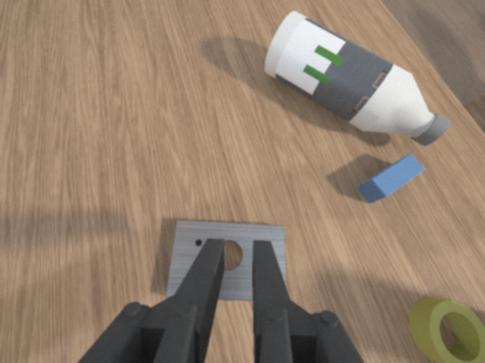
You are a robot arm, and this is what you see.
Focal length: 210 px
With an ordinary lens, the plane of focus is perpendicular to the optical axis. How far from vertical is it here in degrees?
68 deg

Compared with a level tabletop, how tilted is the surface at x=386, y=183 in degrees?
0 deg

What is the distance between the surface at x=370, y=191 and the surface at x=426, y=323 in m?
0.11 metres

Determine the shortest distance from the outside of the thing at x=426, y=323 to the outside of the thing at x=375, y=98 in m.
0.14 metres

